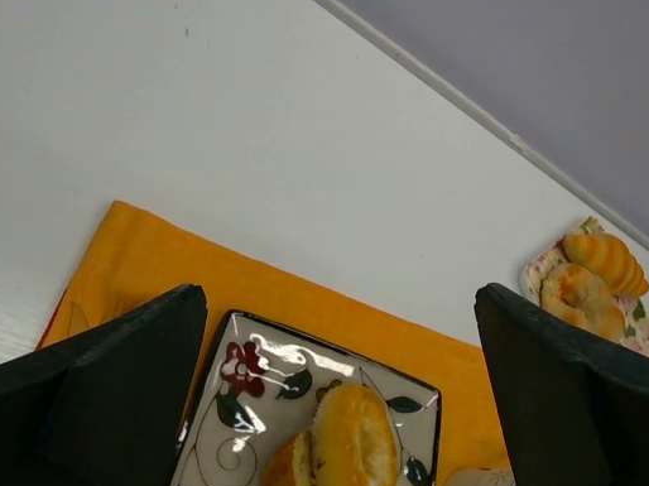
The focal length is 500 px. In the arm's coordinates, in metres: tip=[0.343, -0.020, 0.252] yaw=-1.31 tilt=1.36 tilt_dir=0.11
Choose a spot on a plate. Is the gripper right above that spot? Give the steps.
Plate: at (249, 362)
Spot straight below the gripper: (160, 383)
Error right in the image ≈ 0.058 m
Error up in the image ≈ 0.019 m
Image right, in the arm's axes = (cos(yaw), sin(yaw)) = (cos(-1.31), sin(-1.31)) = (0.258, -0.966)
Image up, in the arm's axes = (-sin(yaw), cos(yaw)) = (0.966, 0.258)
Move = error right · image right + error up · image up = 0.058 · (0.258, -0.966) + 0.019 · (0.966, 0.258) = (0.033, -0.051) m
Goal = tip + move = (0.343, -0.020) + (0.033, -0.051) = (0.376, -0.071) m
Length of the move = √(0.033² + (-0.051)²) = 0.061 m
Lined up (within 0.02 m)? 0.061 ≥ 0.02, so no
